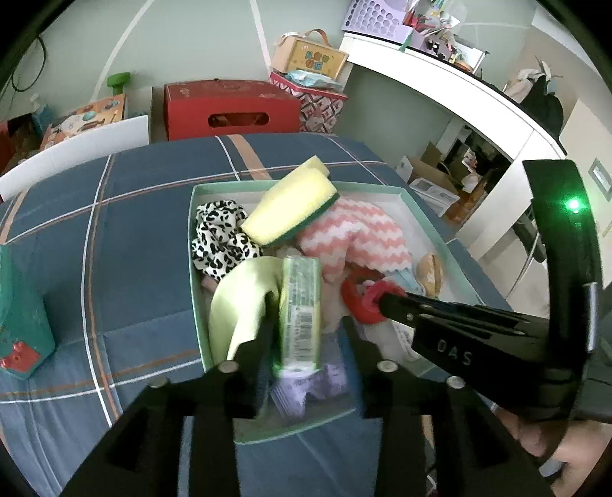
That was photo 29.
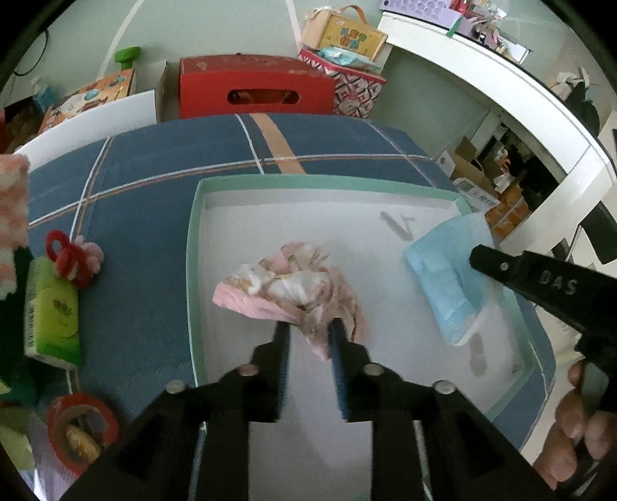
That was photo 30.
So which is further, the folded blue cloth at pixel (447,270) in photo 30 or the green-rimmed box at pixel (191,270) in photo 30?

The folded blue cloth.

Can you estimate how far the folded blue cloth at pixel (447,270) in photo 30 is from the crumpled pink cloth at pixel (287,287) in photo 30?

12.2 cm.

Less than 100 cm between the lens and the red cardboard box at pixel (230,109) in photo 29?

Yes.

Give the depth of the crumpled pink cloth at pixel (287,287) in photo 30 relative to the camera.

12.5 cm.

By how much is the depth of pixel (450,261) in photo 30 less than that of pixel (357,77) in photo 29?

58.4 cm.

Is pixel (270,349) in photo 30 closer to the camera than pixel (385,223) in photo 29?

Yes.

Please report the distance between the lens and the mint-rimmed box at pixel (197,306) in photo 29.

15.3 cm.

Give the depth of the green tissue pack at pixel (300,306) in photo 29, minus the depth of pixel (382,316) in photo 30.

-5.1 cm.

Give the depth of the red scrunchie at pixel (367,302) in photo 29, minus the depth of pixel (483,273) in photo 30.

4.6 cm.

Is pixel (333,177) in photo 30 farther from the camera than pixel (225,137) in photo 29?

No.

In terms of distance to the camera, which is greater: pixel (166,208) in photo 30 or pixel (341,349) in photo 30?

Pixel (166,208) in photo 30.

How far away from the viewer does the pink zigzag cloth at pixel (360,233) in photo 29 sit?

20.3 cm.

